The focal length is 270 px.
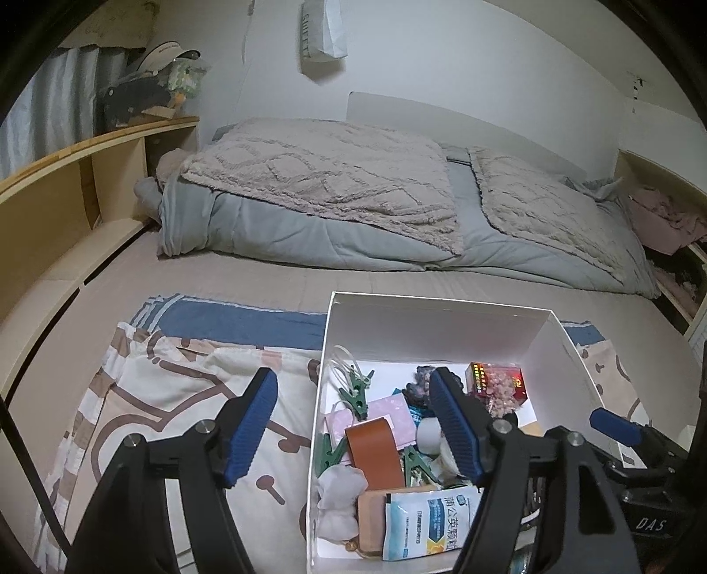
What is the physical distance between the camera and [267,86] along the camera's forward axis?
692 mm

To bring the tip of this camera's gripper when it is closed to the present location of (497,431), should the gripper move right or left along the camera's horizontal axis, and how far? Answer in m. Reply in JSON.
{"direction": "right", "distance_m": 0.046}

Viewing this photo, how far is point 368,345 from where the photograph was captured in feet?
1.118

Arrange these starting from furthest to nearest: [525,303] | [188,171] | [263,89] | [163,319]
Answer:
1. [263,89]
2. [525,303]
3. [188,171]
4. [163,319]

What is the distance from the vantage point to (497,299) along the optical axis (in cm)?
56.9

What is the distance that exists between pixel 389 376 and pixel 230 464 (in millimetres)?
300

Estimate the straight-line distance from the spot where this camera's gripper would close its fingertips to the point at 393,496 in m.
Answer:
0.148

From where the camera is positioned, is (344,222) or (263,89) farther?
(263,89)

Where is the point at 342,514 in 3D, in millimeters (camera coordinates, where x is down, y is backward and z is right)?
(191, -191, -8)

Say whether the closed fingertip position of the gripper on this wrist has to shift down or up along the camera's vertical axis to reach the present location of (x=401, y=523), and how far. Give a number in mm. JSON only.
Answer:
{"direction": "down", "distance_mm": 152}

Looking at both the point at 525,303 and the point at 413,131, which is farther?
the point at 413,131

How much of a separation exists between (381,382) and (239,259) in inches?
16.23

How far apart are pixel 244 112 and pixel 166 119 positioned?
0.968ft

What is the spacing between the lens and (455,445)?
8.0cm

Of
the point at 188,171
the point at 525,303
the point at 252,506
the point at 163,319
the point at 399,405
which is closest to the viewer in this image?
the point at 252,506

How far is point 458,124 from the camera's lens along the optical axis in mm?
779

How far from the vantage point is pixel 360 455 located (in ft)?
0.773

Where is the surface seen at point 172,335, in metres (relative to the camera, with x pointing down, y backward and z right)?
(0.048, -0.336, -0.263)

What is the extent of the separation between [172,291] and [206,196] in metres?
0.216

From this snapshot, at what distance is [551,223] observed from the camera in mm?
629

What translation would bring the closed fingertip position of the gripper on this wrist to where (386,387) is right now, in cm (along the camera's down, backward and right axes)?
(7.4, -20.2, 4.5)

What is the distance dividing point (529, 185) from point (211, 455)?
0.941m

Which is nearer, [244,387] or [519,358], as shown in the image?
[244,387]

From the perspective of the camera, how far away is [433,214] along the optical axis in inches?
23.56

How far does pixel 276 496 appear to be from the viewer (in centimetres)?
21.7

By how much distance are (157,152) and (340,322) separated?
109.2 cm

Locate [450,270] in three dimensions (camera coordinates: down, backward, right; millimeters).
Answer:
(-82, -646, 247)
